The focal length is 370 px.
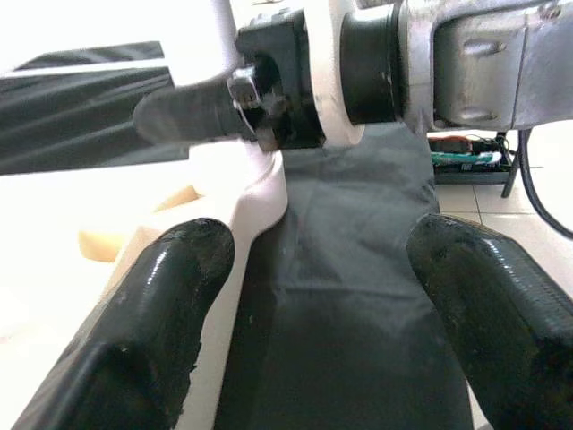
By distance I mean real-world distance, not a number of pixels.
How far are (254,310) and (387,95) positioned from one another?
128 millimetres

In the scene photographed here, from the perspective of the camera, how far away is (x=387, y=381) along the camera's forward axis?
158 millimetres

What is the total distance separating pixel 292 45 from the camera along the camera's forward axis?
0.394 ft

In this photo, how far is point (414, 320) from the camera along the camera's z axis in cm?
17.6

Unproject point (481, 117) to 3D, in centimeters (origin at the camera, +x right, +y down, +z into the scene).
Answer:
(5.7, -3.0, 11.1)

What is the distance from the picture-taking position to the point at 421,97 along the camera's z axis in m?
0.118

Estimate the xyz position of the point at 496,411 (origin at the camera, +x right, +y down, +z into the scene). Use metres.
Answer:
(0.038, 0.036, 0.067)

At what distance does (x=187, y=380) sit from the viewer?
0.237ft

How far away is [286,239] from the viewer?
0.232 metres

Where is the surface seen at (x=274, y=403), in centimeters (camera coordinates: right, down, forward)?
(-0.7, 8.1, 16.0)

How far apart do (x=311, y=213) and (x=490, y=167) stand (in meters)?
0.824

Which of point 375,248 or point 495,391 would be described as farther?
point 375,248

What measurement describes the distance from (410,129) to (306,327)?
10.6 centimetres

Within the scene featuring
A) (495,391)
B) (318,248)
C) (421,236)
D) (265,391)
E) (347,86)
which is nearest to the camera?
(495,391)

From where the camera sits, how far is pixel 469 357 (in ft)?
0.243

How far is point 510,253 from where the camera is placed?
6.8cm

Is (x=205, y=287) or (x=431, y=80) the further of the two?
(x=431, y=80)

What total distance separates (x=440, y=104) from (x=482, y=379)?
83 millimetres

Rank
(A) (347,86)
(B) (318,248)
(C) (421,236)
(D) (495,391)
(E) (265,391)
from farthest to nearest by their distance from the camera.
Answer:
(B) (318,248)
(E) (265,391)
(A) (347,86)
(C) (421,236)
(D) (495,391)

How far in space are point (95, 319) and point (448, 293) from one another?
0.230 ft

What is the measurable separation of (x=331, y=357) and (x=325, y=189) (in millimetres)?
122

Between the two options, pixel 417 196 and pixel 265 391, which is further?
pixel 417 196

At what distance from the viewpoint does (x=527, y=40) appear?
0.303ft
